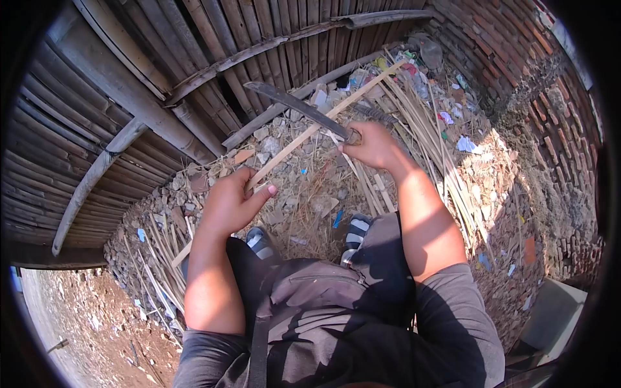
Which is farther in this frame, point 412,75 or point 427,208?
point 412,75

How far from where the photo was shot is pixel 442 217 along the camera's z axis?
0.269m

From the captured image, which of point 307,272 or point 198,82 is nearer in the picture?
point 307,272

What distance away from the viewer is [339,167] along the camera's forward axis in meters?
0.775

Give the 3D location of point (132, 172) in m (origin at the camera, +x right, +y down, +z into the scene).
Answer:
(-0.685, -0.072, 0.551)

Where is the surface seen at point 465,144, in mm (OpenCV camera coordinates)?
(840, -247, 788)

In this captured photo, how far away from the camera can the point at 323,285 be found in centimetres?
34.0

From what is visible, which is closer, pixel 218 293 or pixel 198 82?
pixel 218 293

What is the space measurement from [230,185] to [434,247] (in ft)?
1.127

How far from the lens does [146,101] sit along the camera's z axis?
0.339 metres

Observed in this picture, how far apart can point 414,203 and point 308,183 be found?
48.3cm

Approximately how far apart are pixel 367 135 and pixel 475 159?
2.845 feet

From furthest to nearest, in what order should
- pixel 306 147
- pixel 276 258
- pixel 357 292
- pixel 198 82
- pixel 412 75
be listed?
pixel 412 75, pixel 306 147, pixel 276 258, pixel 198 82, pixel 357 292

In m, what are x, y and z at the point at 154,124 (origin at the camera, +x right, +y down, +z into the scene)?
(-0.415, -0.180, 0.396)

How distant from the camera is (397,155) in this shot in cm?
32.2

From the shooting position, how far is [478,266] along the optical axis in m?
0.712

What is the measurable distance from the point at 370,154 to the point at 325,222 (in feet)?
1.496

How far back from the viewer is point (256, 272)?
391mm

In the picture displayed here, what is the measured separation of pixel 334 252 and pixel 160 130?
73.7cm

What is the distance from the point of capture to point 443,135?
0.775 m

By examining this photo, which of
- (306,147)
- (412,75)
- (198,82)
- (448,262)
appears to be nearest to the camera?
(448,262)

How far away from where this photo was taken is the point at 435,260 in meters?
0.266

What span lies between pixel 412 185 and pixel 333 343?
284 millimetres
